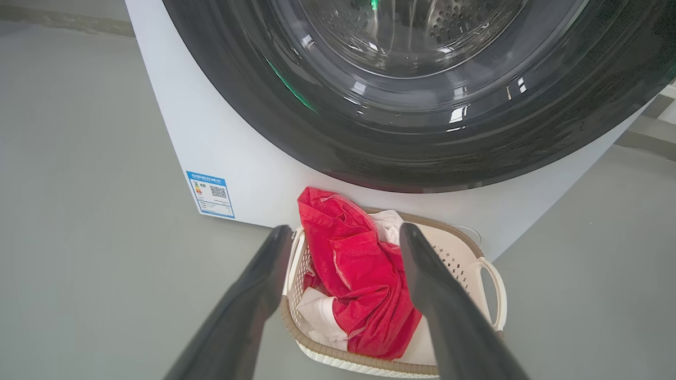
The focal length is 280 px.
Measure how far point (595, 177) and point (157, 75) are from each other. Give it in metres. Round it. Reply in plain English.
The distance of point (595, 177) from point (157, 75) is about 1.31 m.

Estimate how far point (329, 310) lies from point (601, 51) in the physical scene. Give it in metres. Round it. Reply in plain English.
A string stretched from point (601, 51) to point (329, 310) would measure 0.41 m.

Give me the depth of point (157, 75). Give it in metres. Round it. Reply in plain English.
In camera coordinates, point (157, 75) has a depth of 0.39 m.

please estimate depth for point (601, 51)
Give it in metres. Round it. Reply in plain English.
By my estimate, point (601, 51) is 0.24 m from the camera.

